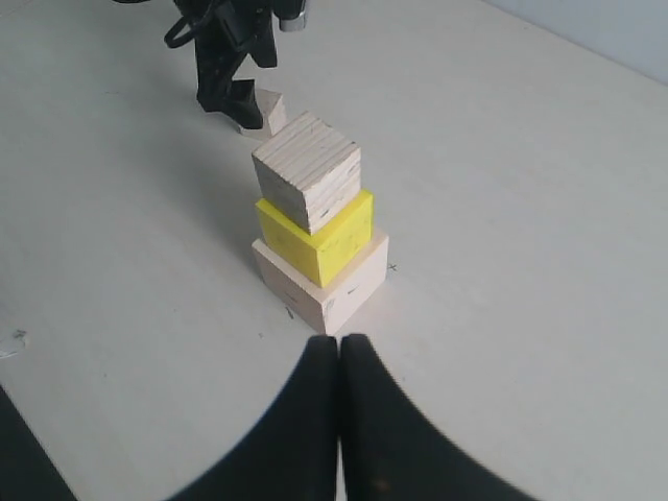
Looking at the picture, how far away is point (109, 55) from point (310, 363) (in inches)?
27.71

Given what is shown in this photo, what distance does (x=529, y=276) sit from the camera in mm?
481

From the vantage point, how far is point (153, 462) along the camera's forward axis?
0.415 metres

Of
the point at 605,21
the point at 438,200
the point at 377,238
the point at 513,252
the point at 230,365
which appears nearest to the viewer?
the point at 377,238

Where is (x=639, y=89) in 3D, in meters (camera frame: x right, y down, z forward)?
(0.356, -0.164, 0.602)

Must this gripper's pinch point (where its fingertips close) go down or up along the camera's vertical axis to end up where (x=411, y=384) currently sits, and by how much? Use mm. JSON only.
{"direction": "down", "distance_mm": 96}

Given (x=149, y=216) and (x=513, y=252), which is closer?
(x=513, y=252)

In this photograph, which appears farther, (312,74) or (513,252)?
(312,74)

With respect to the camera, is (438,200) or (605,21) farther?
(605,21)

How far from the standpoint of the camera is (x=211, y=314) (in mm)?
481

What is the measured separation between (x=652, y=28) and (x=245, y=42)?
1.476ft

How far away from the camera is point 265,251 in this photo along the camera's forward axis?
0.417m

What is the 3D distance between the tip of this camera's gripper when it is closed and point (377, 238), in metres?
0.307

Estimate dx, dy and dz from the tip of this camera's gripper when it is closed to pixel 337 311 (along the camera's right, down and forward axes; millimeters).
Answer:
(3, 34, 313)

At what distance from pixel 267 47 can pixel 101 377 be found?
34.1 centimetres

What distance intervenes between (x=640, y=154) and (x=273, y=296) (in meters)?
0.412

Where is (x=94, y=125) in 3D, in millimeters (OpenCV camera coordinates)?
(-284, -125, 619)

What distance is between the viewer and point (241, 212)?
1.771 ft

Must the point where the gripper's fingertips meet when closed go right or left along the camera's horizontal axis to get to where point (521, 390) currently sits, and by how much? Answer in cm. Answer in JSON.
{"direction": "right", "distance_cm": 15.4}

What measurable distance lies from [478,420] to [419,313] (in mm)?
100

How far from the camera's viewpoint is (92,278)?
509 millimetres

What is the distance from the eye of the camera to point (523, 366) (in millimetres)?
437

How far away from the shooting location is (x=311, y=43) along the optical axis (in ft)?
2.219

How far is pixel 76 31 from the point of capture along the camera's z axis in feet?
2.353

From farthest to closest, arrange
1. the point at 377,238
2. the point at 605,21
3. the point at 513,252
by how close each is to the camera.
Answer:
1. the point at 605,21
2. the point at 513,252
3. the point at 377,238

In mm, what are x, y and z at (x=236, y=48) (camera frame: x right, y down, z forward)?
(-85, -161, 458)

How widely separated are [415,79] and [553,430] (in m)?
0.413
